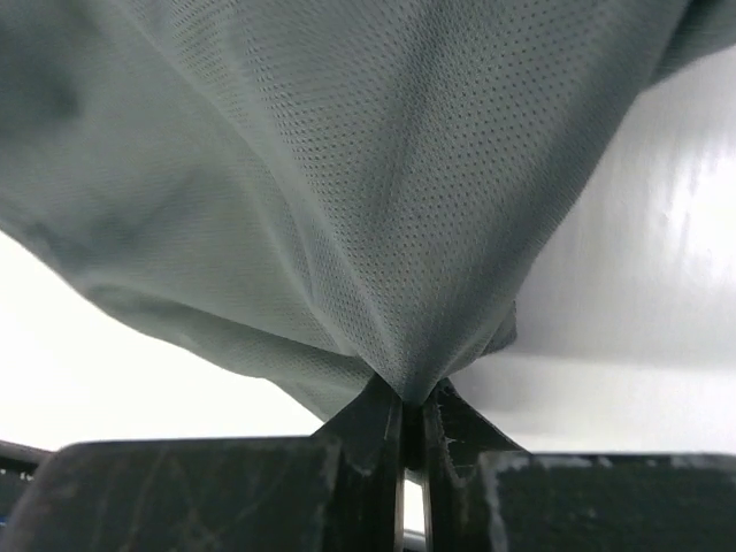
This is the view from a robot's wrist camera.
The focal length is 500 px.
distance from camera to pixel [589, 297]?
Approximately 5.2 in
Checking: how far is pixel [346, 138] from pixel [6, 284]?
Approximately 8.1 in
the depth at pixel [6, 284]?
Approximately 9.2 in
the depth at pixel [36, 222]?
Approximately 7.6 in
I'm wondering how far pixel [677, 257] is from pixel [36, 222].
Approximately 8.3 in
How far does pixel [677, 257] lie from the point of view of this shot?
Approximately 4.6 in
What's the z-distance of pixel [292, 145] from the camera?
Approximately 4.2 in
